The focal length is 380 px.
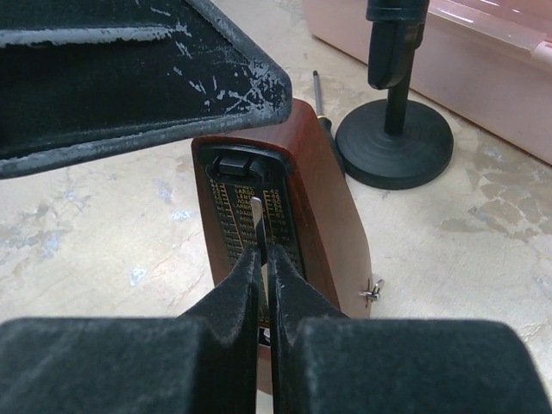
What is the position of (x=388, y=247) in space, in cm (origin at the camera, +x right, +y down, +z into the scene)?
(9.2, 3.4, 30.7)

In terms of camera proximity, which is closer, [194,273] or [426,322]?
[426,322]

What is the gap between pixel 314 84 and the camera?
0.437 metres

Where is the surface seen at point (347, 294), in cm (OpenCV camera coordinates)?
(3.3, 4.1, 17.4)

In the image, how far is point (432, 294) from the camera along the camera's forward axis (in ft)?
0.916

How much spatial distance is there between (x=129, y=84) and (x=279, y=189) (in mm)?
56

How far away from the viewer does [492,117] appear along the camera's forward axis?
1.105 feet

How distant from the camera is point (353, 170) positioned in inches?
13.72

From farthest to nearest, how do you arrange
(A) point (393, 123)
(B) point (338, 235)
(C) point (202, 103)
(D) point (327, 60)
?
(D) point (327, 60) > (A) point (393, 123) > (B) point (338, 235) > (C) point (202, 103)

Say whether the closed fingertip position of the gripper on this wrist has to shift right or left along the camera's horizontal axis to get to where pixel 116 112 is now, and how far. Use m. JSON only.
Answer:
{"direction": "left", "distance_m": 0.031}

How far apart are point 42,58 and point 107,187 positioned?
13.92 inches

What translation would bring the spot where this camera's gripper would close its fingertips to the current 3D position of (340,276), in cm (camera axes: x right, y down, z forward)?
(3.3, 1.3, 1.4)

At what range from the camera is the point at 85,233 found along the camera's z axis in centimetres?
36.8

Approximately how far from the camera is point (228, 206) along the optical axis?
0.138 metres

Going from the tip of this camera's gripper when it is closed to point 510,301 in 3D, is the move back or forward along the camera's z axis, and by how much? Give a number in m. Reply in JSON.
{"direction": "forward", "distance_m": 0.118}

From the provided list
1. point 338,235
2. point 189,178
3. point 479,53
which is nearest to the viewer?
point 338,235

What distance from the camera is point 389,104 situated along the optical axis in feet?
1.076

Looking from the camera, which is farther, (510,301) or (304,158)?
(510,301)

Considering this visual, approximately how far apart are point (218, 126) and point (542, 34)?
0.266 meters

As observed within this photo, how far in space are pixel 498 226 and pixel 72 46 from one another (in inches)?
12.61

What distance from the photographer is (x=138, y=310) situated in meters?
0.309

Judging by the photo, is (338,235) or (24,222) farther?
(24,222)

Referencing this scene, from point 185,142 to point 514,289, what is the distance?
1.112 ft

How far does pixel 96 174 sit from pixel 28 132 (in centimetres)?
37.0

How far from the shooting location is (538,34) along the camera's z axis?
0.254 m

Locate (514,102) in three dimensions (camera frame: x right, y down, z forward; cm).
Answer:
(19.3, -8.5, 30.6)

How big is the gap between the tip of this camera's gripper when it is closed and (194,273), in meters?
0.189
